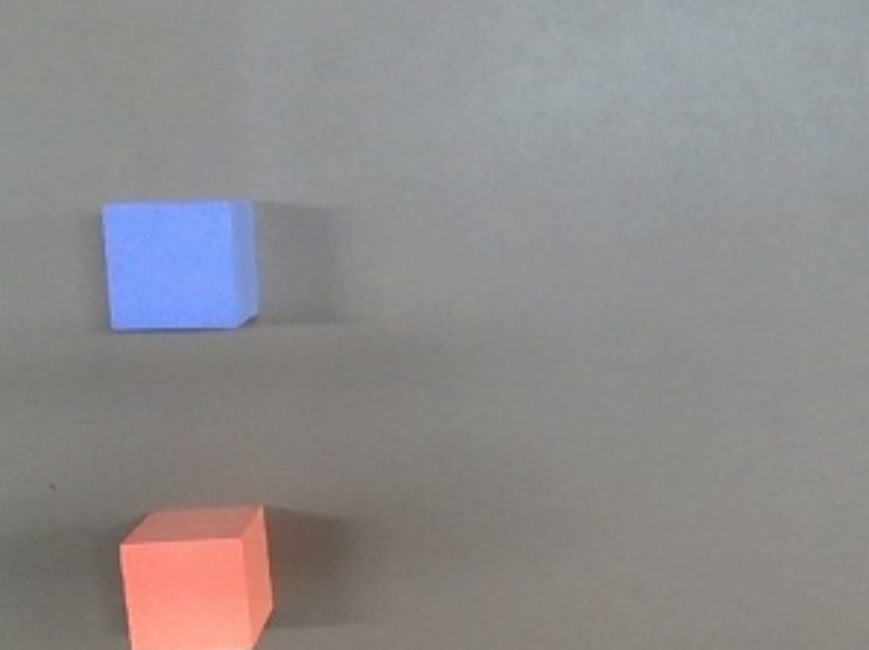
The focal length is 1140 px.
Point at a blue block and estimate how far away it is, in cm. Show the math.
Position in the image: (182, 259)
Endpoints: (179, 203), (179, 329)
Apparent size = 329 - 203 = 126 px
True size ≈ 6.0 cm
Distance from the camera = focal length * true size / apparent size = 1140 * 6.0 / 126 = 54.3 cm
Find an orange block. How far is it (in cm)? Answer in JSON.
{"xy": [197, 566], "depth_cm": 57.0}
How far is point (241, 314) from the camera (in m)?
0.556
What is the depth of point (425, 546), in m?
0.633
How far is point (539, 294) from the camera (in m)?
0.606
